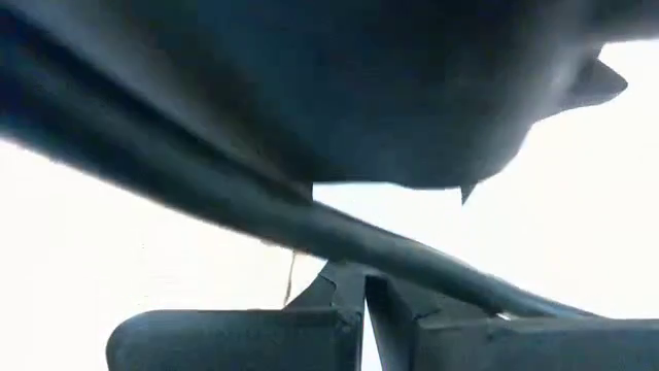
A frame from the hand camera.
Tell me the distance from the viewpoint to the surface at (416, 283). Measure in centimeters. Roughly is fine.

7 centimeters

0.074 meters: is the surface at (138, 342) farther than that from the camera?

no

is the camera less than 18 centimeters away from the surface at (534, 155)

yes

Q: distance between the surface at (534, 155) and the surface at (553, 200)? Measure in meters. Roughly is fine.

0.02 meters

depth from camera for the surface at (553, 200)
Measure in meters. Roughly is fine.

0.14 meters

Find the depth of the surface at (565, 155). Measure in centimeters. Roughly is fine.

14 centimeters

